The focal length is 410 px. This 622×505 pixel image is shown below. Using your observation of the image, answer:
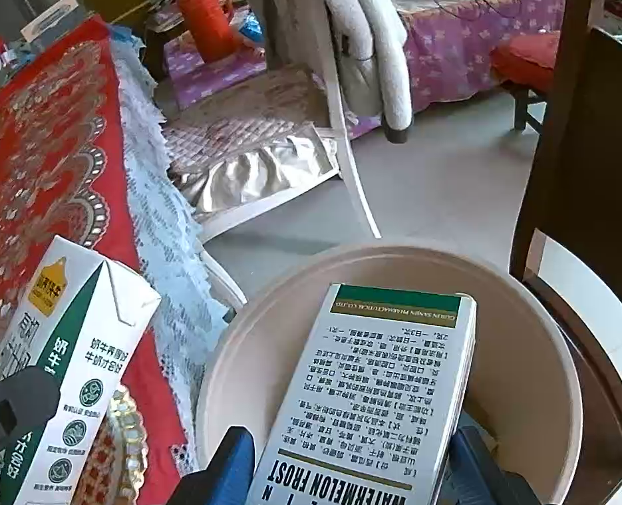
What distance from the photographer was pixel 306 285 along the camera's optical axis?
0.34 meters

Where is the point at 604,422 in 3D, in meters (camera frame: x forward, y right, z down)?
(0.399, 0.382, 0.203)

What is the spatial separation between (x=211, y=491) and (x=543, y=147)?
0.46 meters

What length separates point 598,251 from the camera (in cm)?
39.0

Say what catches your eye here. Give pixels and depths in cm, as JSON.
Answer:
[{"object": "silver medicine box", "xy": [361, 452], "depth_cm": 9.6}, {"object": "round beige bin", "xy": [554, 338], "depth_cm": 24.5}]

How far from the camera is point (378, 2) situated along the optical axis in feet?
1.91

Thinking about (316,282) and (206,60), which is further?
(206,60)

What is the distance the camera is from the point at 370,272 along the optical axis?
343 millimetres

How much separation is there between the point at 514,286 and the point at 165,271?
12.08 inches

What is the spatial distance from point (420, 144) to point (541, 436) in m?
1.30

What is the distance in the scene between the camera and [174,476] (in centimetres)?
19.7

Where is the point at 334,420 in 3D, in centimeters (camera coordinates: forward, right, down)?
(10.4, 0.6, 4.5)

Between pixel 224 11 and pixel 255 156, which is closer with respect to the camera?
pixel 255 156

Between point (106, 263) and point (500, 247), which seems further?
point (500, 247)

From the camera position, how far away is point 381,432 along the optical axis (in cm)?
9.8

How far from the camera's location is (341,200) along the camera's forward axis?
1.31 meters

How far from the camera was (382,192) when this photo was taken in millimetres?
1306
